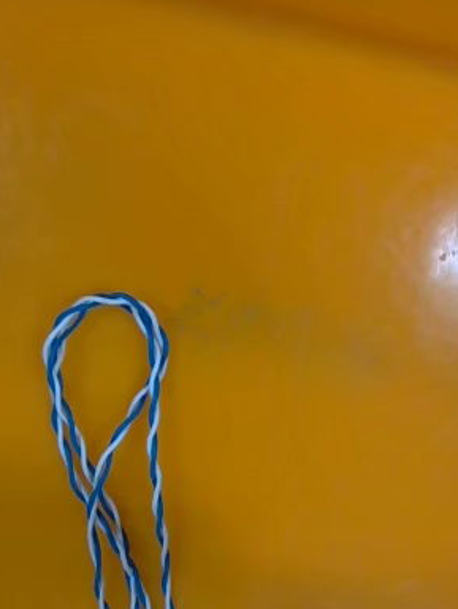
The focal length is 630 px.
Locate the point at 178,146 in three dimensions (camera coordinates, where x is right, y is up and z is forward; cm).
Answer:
(-1.1, 3.4, 14.0)

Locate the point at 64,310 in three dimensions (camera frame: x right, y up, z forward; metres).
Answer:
(-0.036, -0.002, 0.139)

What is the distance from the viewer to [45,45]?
137 millimetres

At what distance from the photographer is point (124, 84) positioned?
0.138 m

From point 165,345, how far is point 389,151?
2.59 inches

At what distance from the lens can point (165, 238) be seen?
0.142 m

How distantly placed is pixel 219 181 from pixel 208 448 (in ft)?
0.202

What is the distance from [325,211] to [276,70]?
0.032 metres

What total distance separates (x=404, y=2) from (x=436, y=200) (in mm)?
42

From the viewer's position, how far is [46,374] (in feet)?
0.459

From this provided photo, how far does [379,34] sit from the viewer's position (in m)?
0.139

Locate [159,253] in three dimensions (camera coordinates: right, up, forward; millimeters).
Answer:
(-16, 11, 142)

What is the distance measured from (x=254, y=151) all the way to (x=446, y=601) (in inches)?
4.75

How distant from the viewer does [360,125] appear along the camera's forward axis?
0.141 m

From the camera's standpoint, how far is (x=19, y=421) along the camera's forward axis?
0.144 metres

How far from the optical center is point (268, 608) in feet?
0.496

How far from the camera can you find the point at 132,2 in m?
0.137

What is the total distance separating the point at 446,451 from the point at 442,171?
0.215ft
